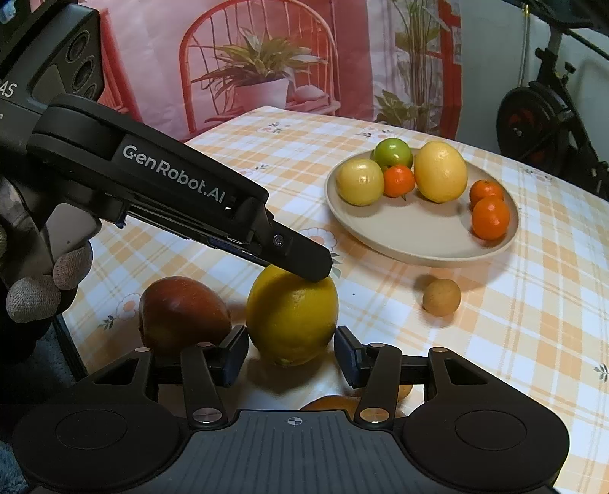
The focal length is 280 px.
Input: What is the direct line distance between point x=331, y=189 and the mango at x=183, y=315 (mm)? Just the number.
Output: 185
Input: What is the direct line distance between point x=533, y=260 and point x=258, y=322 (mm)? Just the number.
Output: 246
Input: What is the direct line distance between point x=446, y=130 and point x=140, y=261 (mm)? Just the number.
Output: 1039
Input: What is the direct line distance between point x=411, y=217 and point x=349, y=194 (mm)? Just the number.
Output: 62
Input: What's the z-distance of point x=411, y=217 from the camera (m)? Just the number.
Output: 0.246
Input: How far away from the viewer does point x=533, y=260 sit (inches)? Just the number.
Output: 7.5
